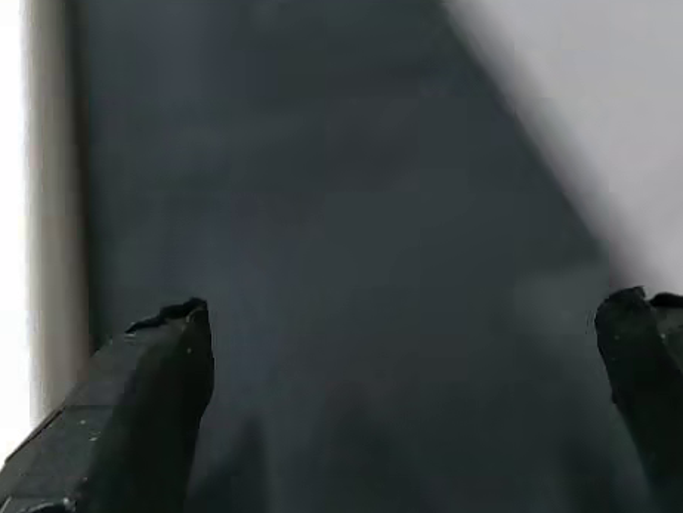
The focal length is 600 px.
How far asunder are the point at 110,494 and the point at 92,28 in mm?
174

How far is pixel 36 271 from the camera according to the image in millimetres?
132

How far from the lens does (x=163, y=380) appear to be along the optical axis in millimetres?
76

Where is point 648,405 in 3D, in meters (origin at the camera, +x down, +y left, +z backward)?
(0.021, -0.042, -0.083)

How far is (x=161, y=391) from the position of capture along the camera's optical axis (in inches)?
2.96

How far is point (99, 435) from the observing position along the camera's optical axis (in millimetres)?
61

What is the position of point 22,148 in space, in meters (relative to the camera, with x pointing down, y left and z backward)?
(-0.026, 0.078, -0.142)

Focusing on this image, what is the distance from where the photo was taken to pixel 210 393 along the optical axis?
9.4cm

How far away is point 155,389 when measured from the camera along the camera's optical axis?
7.4 centimetres

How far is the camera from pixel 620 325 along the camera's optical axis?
90 mm

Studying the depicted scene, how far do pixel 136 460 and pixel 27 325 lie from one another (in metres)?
0.07

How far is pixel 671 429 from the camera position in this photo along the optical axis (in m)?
0.08

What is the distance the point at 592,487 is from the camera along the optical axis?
0.337 ft

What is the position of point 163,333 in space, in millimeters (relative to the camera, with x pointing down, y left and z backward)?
(11, 25, -82)
